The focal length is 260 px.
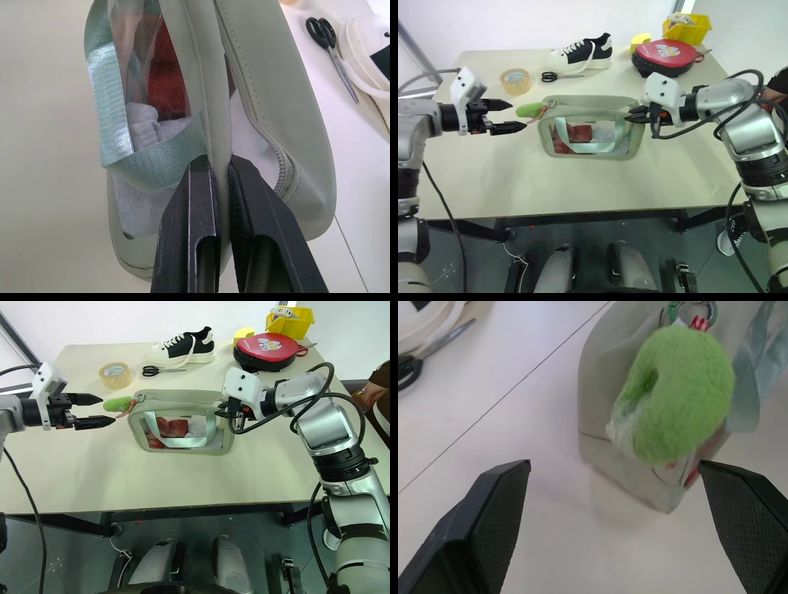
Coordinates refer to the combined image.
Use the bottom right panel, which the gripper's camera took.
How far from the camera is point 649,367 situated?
0.09m

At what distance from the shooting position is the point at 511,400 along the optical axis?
0.30 meters

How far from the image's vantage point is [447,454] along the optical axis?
267 millimetres

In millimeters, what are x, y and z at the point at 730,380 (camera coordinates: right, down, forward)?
(47, -23, 88)

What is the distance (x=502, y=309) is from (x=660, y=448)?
1.415 feet

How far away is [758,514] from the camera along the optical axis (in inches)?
2.66

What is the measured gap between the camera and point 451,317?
1.245 ft

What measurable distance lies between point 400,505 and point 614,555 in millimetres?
203

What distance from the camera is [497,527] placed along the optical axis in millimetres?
70

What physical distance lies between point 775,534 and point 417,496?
28.0 cm

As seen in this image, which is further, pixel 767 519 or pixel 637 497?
pixel 637 497

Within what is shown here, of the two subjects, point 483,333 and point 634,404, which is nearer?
point 634,404

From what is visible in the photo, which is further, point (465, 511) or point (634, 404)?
point (634, 404)

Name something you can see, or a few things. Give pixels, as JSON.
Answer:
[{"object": "fuzzy lime ring", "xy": [676, 404]}]

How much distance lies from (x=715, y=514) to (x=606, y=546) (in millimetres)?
128

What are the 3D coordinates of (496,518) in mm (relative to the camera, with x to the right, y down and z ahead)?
(-26, 19, 69)

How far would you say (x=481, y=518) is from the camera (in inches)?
2.44

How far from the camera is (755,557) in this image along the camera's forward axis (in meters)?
0.07
